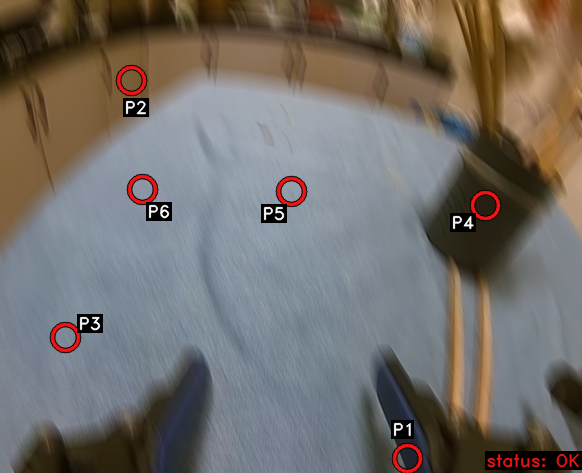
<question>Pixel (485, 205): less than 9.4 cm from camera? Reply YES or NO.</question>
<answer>NO.</answer>
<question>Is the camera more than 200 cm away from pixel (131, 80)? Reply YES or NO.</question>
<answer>NO.</answer>
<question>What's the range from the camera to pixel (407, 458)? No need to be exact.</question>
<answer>Its depth is about 7 cm.</answer>
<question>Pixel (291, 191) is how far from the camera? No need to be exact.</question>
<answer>Somewhere near 24 cm.</answer>
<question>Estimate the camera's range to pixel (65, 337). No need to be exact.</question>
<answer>12 cm or so.</answer>
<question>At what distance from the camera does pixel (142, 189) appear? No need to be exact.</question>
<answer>Looks like 21 cm.</answer>
